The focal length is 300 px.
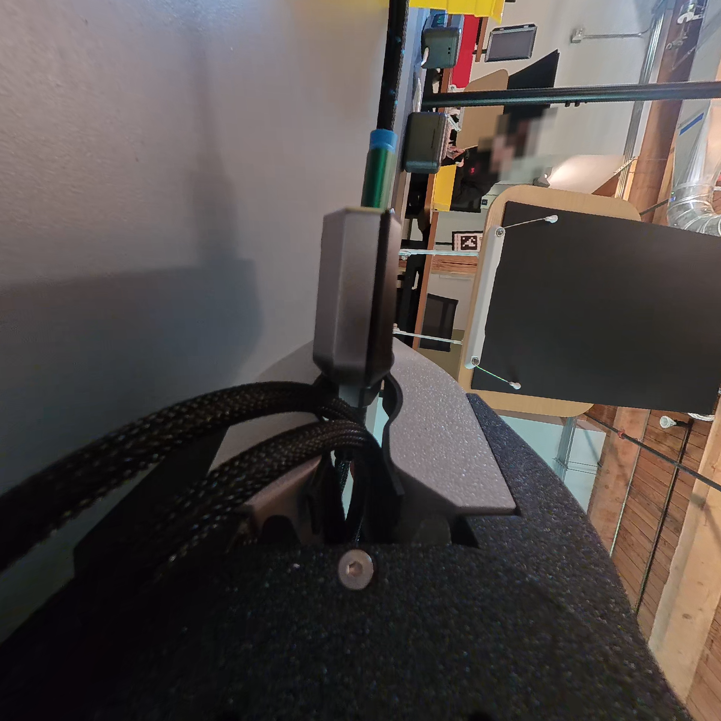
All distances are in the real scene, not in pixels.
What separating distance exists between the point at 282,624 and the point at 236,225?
0.126m

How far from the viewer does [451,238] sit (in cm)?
301.7

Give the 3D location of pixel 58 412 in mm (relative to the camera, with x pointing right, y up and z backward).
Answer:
(-71, -12, -71)

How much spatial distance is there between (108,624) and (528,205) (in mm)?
558

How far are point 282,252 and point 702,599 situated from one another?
427.4cm

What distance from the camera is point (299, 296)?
0.189 m

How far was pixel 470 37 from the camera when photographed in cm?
166.8

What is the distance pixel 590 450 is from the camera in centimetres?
429.2

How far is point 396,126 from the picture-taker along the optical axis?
0.395 meters

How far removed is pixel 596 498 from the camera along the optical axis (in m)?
3.847

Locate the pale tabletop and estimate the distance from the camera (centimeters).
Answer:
[156,156], 8.4 centimeters

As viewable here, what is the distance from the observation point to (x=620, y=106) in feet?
12.522

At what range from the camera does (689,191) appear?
96.53 inches

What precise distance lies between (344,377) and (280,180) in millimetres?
126

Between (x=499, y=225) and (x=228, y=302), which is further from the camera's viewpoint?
(x=499, y=225)

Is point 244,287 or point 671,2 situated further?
point 671,2

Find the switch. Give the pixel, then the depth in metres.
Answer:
[353, 290], 0.065 metres

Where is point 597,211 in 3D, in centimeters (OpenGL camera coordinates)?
(35.4, 22.3, -45.2)

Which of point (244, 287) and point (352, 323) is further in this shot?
point (244, 287)
